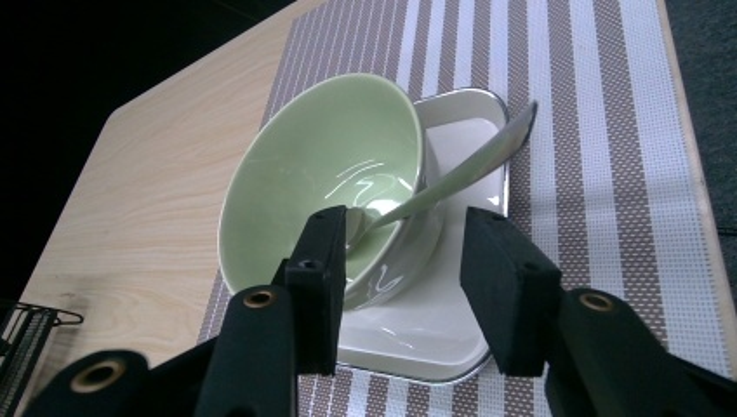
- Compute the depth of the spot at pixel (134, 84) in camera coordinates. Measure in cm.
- 127.6 cm
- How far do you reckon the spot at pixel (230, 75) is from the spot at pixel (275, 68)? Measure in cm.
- 9.4 cm
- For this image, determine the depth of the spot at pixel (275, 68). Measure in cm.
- 39.3 cm
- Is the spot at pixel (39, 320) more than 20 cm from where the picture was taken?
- Yep
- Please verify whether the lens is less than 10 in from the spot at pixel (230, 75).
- Nope
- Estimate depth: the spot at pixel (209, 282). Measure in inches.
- 12.2 in
